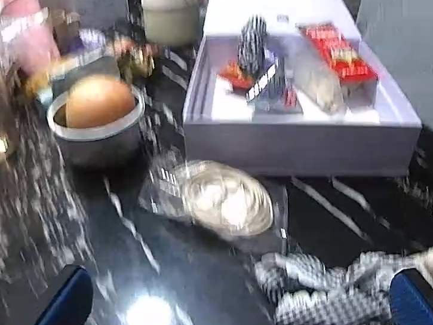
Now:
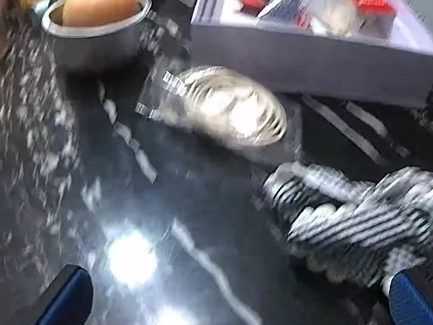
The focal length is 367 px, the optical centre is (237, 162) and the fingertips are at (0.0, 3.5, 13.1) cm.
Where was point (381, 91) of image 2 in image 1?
[365, 165]
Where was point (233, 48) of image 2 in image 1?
[223, 142]
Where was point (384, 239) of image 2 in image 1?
[355, 319]
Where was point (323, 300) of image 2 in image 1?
out of view
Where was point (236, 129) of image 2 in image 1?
[228, 221]
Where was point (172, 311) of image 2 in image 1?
out of view
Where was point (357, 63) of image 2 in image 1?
[340, 143]
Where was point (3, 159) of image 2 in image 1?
[24, 252]
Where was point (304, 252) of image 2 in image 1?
out of view
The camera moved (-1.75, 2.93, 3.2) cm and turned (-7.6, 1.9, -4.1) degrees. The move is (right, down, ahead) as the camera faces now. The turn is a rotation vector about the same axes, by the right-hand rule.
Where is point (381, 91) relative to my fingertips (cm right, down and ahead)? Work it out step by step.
Same point in image 1: (365, 165)
Lens distortion: too large to triangulate
Estimated depth ≈ 30.7 cm
Right of the camera ≈ 12.9 cm
Down from the camera ≈ -6.4 cm
Offset = (right, down, depth) − fingertips = (12.9, -6.4, 30.7) − (0.0, 3.5, 13.1) = (12.9, -9.9, 17.6) cm
Would closing now pinch that exact spot? no
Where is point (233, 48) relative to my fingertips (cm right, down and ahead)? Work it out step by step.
Same point in image 1: (223, 142)
Lens distortion: too large to triangulate
Estimated depth ≈ 28.5 cm
Right of the camera ≈ -0.3 cm
Down from the camera ≈ -9.2 cm
Offset = (right, down, depth) − fingertips = (-0.3, -9.2, 28.5) − (0.0, 3.5, 13.1) = (-0.3, -12.7, 15.4) cm
Would closing now pinch that exact spot? no
